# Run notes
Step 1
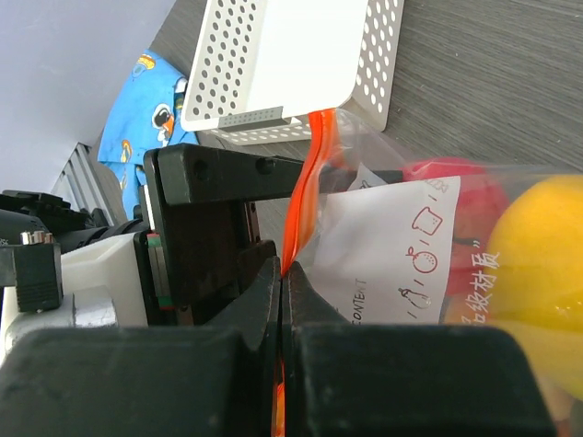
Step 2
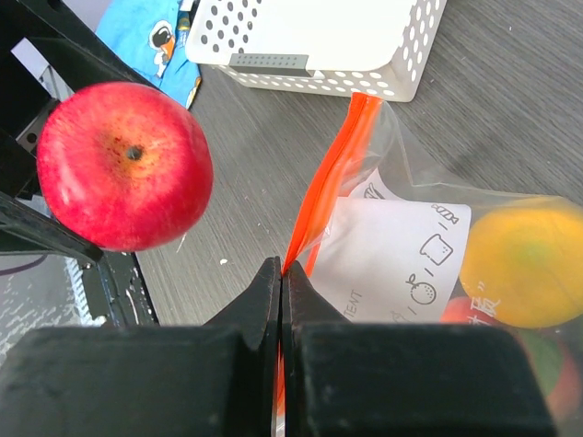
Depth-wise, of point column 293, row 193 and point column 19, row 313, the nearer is point column 293, row 193.
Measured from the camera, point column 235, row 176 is 391 millimetres away.
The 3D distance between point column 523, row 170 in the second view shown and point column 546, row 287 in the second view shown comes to 83 millimetres.
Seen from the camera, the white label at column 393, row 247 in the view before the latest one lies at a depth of 144 millimetres.
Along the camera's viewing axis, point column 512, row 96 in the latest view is 267 millimetres out.
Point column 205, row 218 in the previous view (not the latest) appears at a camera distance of 149 millimetres.
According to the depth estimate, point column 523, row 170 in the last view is 254 millimetres from the camera.
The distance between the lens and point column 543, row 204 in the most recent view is 241 millimetres.
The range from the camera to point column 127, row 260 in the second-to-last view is 124 millimetres.
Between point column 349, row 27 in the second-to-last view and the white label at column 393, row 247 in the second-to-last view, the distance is 320 millimetres.
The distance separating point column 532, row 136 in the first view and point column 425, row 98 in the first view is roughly 92 millimetres.
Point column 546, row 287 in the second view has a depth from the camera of 220 millimetres.
